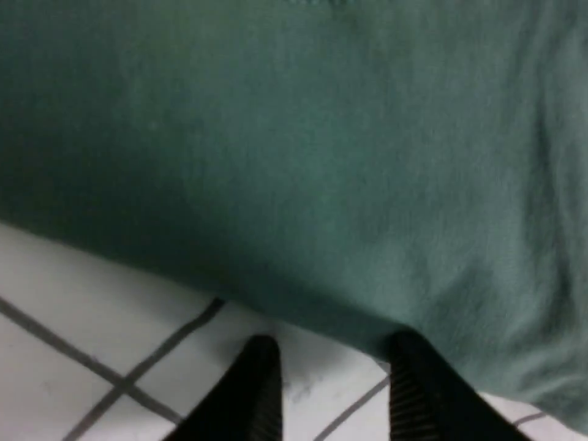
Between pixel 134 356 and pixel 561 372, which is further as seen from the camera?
pixel 561 372

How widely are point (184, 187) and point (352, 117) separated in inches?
1.37

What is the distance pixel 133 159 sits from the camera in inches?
3.47

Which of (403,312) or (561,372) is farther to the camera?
(561,372)

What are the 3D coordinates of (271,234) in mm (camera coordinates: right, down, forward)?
(-4, 3, 104)

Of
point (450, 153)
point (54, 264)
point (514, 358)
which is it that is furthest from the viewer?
point (514, 358)

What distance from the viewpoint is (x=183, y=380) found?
0.367 feet

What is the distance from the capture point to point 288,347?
12.3cm

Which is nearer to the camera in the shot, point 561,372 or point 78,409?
point 78,409

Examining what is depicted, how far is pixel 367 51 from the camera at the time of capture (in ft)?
0.339

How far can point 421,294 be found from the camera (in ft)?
0.412

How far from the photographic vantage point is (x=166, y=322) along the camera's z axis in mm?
108

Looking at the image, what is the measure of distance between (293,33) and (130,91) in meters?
0.029

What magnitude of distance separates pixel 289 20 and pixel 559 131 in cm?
8.1

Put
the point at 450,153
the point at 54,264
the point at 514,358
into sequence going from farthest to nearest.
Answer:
the point at 514,358 → the point at 450,153 → the point at 54,264

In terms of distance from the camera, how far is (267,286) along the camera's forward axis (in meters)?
0.109

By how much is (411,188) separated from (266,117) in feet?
0.125

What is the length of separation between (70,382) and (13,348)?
0.48 inches

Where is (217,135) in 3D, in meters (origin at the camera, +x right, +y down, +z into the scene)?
(-0.013, -0.014, 0.093)

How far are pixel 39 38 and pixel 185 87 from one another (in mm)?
21

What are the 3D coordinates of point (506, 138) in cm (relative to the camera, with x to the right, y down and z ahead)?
(5.0, -2.0, 13.0)

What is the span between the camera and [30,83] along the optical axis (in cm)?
7.9

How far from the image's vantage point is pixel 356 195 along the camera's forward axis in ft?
0.366
